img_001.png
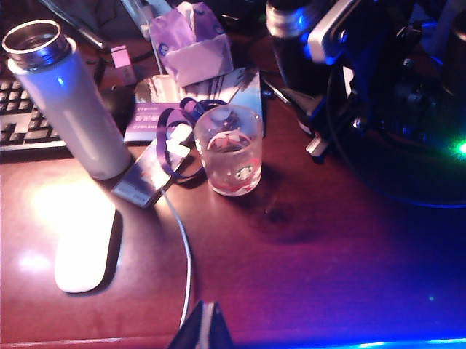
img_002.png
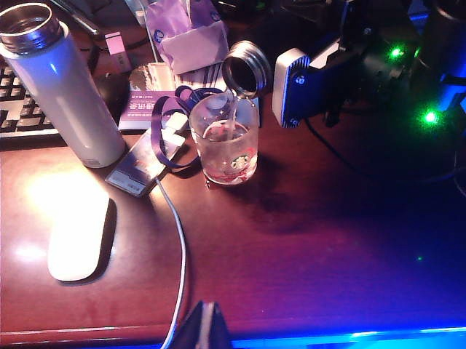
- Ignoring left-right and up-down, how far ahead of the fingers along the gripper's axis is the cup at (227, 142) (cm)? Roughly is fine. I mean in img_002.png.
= 26
